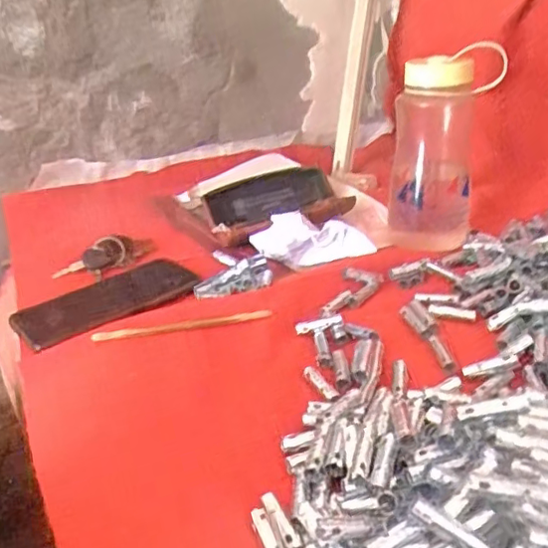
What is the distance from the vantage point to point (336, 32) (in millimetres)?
859

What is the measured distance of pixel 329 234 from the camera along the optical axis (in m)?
0.580

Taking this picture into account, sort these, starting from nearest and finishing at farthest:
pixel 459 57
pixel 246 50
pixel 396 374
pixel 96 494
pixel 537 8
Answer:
pixel 396 374 < pixel 96 494 < pixel 459 57 < pixel 537 8 < pixel 246 50

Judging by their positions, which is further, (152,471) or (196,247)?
(196,247)

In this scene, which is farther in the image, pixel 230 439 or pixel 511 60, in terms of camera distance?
pixel 511 60

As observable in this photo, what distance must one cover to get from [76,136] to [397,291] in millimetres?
444

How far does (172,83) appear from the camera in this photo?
2.532 feet

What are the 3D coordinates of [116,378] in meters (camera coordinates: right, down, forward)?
(-0.127, 0.085, 0.468)

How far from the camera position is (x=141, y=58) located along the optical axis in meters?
0.731

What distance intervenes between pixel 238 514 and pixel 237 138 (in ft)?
1.800

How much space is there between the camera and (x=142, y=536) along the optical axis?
0.467 m

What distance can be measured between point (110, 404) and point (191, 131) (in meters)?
0.467

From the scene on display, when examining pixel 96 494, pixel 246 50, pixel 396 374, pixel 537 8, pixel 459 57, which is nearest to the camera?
pixel 396 374

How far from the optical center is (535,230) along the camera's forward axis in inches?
23.30

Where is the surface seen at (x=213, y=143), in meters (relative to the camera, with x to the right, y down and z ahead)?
(-0.088, -0.189, 0.841)

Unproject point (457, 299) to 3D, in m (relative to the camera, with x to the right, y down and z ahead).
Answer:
(0.163, 0.023, 0.513)

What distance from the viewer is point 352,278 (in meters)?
0.544

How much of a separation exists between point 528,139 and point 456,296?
28.1 centimetres

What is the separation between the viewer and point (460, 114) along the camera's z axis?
0.631 metres

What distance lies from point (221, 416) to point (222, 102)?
19.82 inches

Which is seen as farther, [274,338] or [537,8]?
[537,8]

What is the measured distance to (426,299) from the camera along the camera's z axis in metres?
0.510

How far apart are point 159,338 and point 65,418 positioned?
0.318ft
